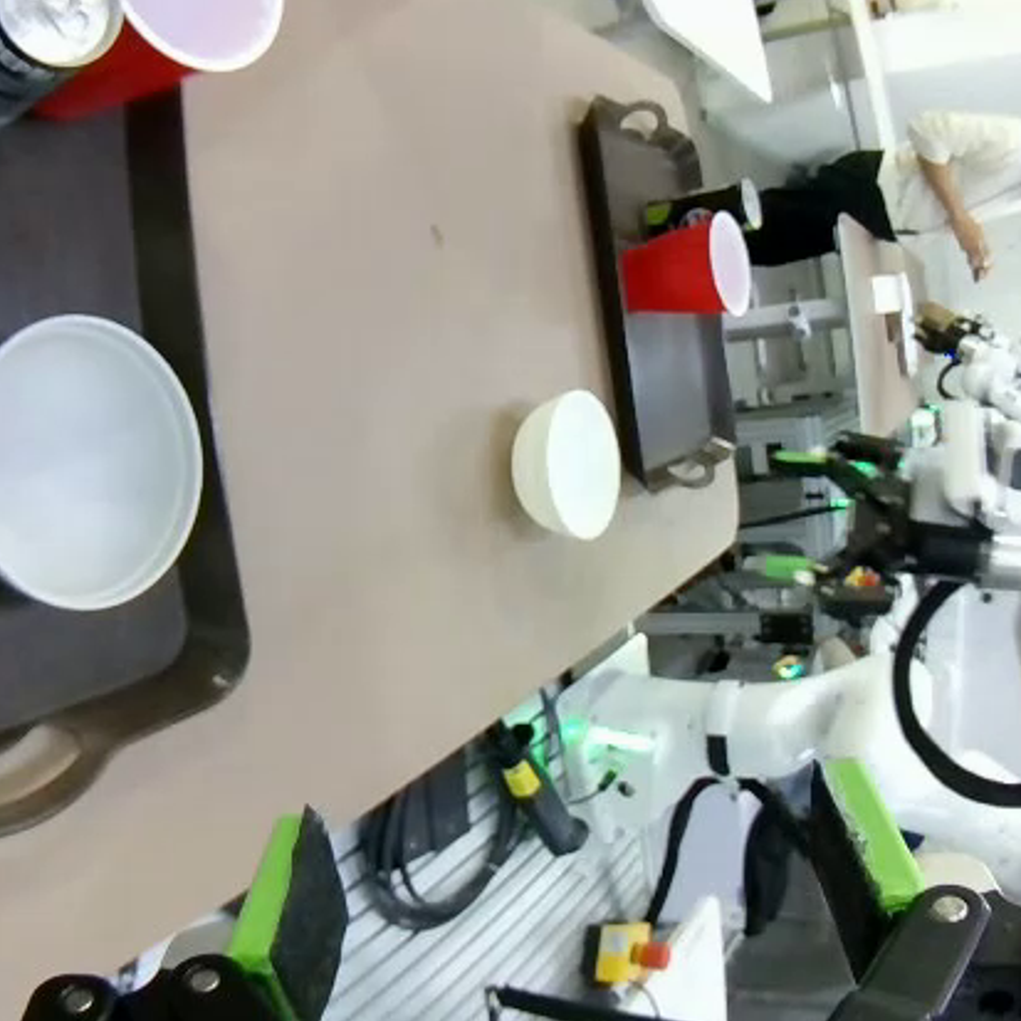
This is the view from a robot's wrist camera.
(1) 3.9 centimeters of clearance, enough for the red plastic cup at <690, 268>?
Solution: no
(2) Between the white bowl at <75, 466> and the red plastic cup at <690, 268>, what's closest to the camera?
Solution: The white bowl, I think.
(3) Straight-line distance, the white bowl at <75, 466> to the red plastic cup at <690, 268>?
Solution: ~59 centimeters
